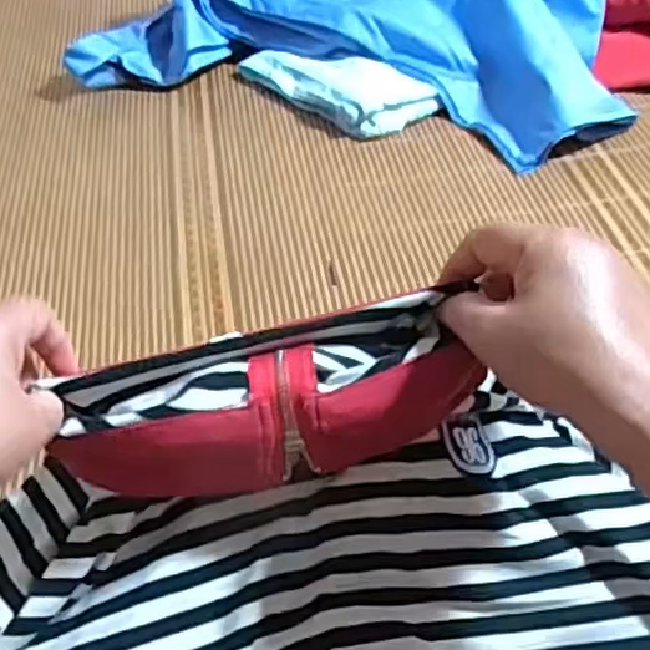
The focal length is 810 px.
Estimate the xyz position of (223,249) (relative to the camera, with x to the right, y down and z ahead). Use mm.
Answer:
(-84, -62, 672)

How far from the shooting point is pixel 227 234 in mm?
685

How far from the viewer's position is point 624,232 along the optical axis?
26.70 inches

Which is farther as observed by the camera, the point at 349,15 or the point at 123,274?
the point at 349,15

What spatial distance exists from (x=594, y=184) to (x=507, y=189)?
0.075 metres

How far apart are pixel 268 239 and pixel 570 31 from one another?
39.7 centimetres

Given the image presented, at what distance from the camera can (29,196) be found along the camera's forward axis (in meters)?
0.740

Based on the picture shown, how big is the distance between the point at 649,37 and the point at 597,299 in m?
0.569

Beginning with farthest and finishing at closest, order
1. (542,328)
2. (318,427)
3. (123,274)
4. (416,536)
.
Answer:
(123,274), (416,536), (318,427), (542,328)

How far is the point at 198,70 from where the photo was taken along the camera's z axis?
857mm

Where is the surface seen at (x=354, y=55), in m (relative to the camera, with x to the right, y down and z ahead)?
(0.029, -0.277, 0.850)

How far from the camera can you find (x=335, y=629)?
425mm

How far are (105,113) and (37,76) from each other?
12.1 centimetres

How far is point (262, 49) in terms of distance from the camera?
2.805 ft

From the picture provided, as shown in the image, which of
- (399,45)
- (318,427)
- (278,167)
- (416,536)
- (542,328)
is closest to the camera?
(542,328)

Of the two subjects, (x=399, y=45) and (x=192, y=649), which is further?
(x=399, y=45)

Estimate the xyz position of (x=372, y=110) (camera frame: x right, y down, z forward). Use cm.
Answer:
(4.4, -20.1, 77.4)

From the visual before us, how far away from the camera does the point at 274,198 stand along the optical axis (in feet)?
2.357

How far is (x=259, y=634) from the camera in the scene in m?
0.421

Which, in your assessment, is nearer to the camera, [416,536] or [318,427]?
[318,427]

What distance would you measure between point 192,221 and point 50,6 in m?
0.461

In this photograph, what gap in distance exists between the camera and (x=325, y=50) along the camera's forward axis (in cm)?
84.4

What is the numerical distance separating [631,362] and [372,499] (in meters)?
0.161
